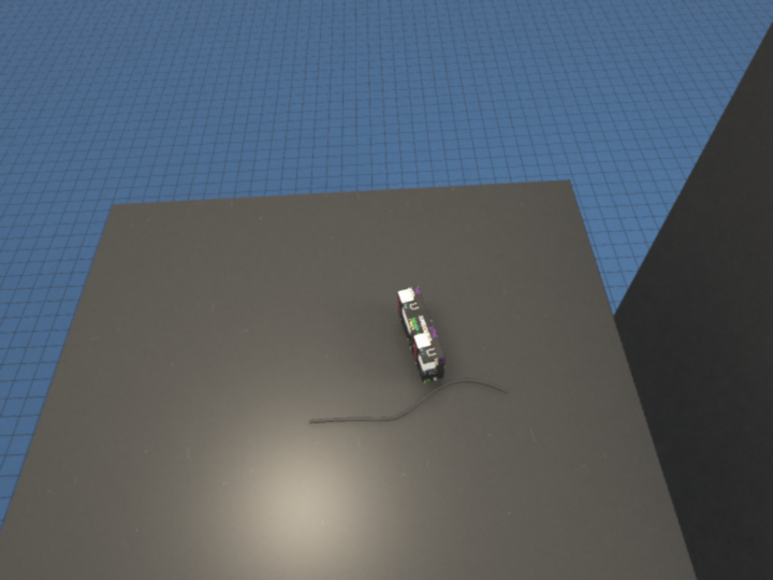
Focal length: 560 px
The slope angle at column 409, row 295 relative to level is 0°.
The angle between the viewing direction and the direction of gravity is 35°.
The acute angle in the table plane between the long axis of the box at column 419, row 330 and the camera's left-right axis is 74°.
